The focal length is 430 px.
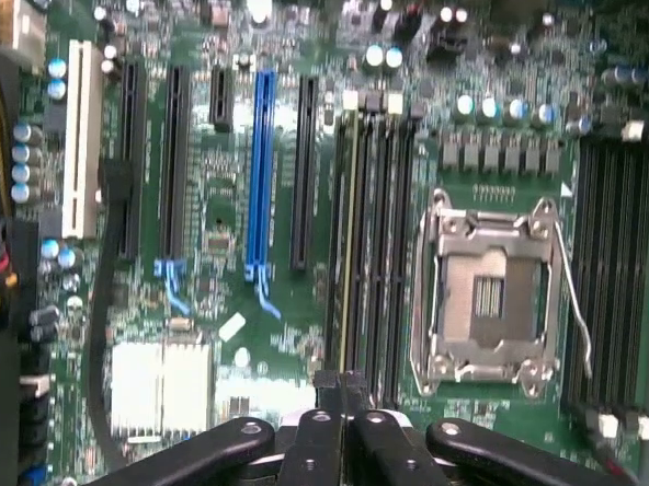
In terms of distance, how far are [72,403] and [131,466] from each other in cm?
15.0

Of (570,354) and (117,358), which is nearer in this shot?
(117,358)

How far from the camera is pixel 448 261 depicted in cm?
21.4

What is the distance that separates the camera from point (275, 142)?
209mm

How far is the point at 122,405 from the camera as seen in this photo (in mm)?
193

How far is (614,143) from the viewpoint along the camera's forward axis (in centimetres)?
21.4

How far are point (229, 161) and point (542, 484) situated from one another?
17.5 centimetres

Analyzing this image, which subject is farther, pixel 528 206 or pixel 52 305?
pixel 528 206

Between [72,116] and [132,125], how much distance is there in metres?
0.02

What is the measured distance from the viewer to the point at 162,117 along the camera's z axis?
20.4 cm

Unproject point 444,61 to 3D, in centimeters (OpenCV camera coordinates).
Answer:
(5.9, -9.0, 21.6)

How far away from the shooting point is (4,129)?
18.9 cm

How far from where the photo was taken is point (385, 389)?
0.697 feet

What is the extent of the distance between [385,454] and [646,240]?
21.0 cm

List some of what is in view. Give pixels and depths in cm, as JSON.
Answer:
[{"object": "processor socket", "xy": [490, 292], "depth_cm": 21.7}, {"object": "ram", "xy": [348, 236], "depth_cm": 21.0}]

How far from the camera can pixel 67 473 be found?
20.1 centimetres

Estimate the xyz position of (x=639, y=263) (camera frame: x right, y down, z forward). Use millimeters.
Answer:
(163, 11, 225)
